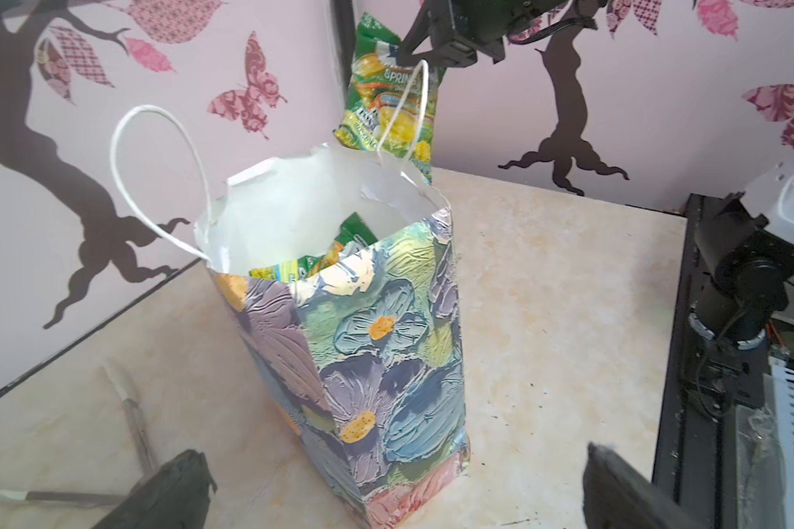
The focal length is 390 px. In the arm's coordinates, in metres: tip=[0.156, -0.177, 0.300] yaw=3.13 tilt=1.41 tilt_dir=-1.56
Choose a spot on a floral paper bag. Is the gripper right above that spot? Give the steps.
Floral paper bag: pixel (351, 336)
Spot straight below the gripper: below the picture
Error right in the picture ≈ -0.032 m
Error up in the picture ≈ 0.117 m
Picture right, in the arm's axes = (cos(yaw), sin(yaw)) = (cos(3.13), sin(3.13)) = (-1.000, 0.012)
Picture up, in the arm's axes = (-sin(yaw), cos(yaw)) = (-0.012, -1.000)
Move = error right * picture right + error up * picture up = -0.032 * (-1.000, 0.012) + 0.117 * (-0.012, -1.000) = (0.031, -0.117) m
Goal = tip + move = (0.156, -0.177) + (0.031, -0.117) = (0.187, -0.294) m
Distance to move = sqrt(0.031^2 + (-0.117)^2) = 0.121 m
Lined up (within 0.02 m)? 0.121 >= 0.02, so no
